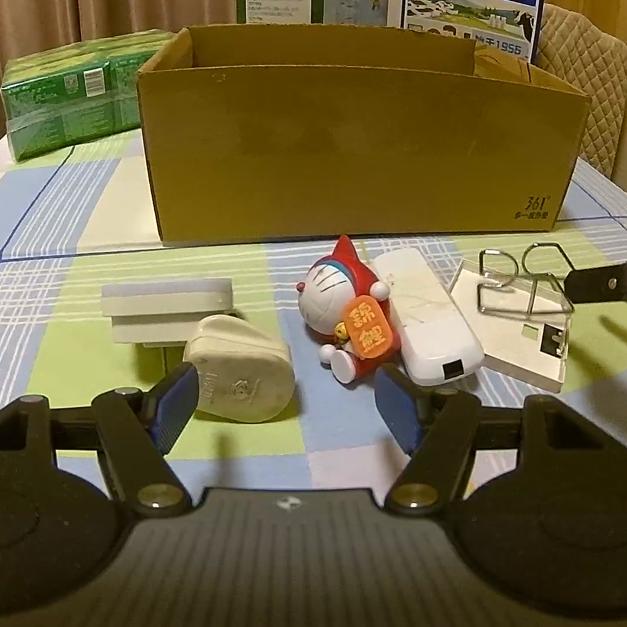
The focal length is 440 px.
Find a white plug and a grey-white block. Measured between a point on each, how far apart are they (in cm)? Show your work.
White plug: pixel (242, 370), depth: about 17.9 cm
Grey-white block: pixel (166, 305), depth: about 18.8 cm
Difference across the image: about 4.3 cm
Depth difference = 18.8 - 17.9 = 0.9 cm
Distance = sqrt(difference across the image^2 + depth difference^2) = sqrt(4.3^2 + 0.9^2) = 4.4 cm
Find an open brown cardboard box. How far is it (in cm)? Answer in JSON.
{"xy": [358, 157], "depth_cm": 28.0}
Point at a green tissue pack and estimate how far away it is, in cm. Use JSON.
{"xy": [73, 93], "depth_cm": 42.5}
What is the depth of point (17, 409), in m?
0.08
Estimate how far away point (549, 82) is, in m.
0.31
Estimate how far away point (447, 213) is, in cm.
31.5
